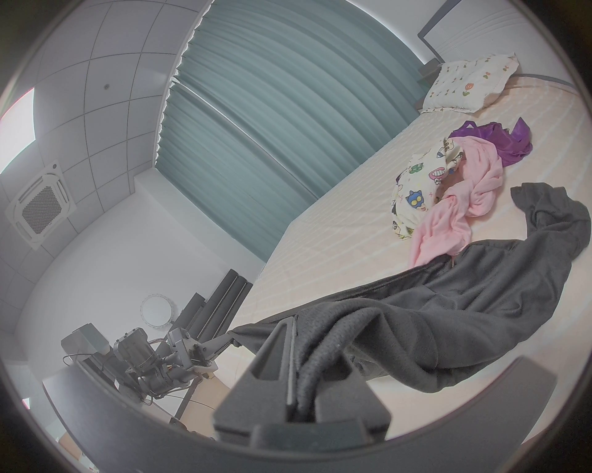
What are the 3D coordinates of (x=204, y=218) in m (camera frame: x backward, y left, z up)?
(-2.546, 1.591, 0.322)

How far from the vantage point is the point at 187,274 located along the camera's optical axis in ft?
7.158

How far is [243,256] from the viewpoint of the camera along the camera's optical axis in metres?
2.739

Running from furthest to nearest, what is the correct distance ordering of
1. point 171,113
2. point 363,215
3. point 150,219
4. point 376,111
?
point 150,219, point 171,113, point 376,111, point 363,215

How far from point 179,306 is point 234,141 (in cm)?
239.2

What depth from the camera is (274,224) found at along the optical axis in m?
2.283

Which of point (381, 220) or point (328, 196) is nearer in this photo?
point (381, 220)

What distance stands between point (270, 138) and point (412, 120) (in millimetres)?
1385

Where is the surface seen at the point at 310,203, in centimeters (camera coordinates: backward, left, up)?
(-187.4, -18.0, 39.9)

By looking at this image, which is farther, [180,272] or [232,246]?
[232,246]

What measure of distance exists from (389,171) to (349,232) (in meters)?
0.379

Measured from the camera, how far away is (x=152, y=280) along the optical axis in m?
1.821

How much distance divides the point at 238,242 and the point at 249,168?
1.464m

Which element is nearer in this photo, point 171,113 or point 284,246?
point 284,246

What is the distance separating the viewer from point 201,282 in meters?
2.267

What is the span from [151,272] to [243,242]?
1587 mm

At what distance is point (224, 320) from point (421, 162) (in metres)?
2.586

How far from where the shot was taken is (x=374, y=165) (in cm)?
86.9

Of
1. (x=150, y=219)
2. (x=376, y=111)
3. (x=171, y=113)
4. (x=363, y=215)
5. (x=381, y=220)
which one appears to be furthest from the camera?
(x=150, y=219)

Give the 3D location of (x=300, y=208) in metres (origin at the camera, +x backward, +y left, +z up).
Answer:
(-1.976, -0.058, 0.350)

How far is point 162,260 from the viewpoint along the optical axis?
6.645 feet

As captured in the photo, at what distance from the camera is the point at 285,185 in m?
1.832

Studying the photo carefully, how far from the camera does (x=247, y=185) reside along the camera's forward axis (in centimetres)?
198.1
